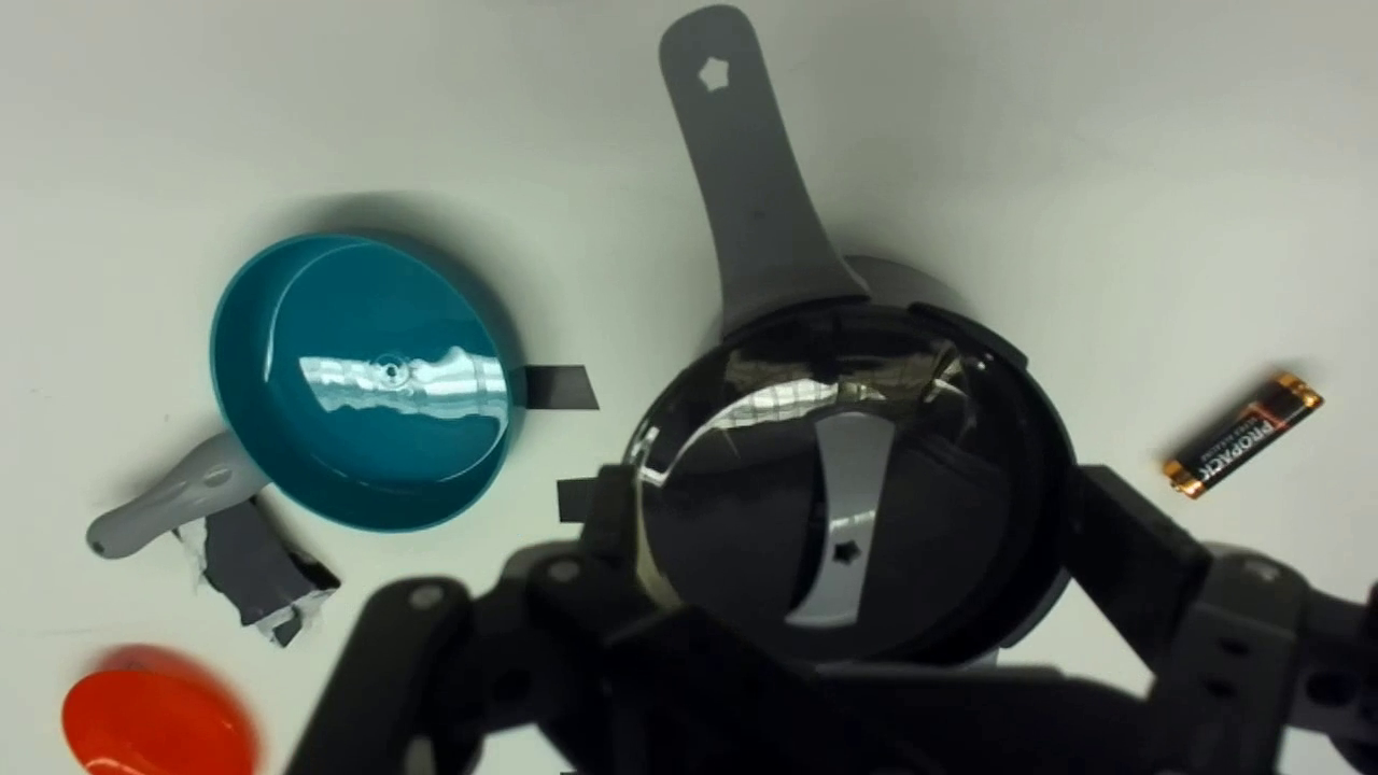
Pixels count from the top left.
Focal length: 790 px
Could you tell me the width of the battery? Reply in plain English.
=> Something like 1.8 cm.
Tell me which of the battery and the blue pot is more distant from the lens. Reply in plain English.
=> The blue pot, by depth.
How distant is the battery at pixel [1245, 436] from the red dish at pixel [156, 720]? Reply in plain English.
=> Straight line: 47.5 cm.
